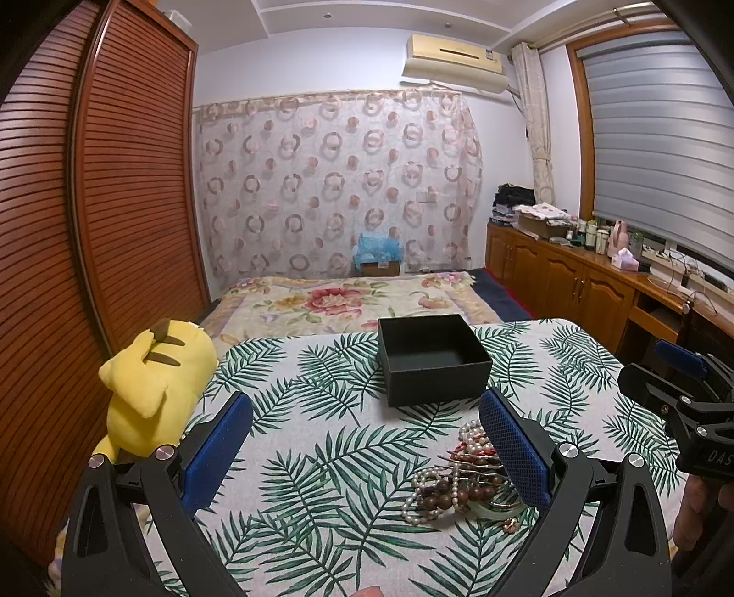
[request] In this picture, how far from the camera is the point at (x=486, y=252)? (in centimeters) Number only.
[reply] 231.6
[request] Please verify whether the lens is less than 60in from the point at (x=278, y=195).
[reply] No.
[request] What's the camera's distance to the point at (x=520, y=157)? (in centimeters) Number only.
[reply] 196.3
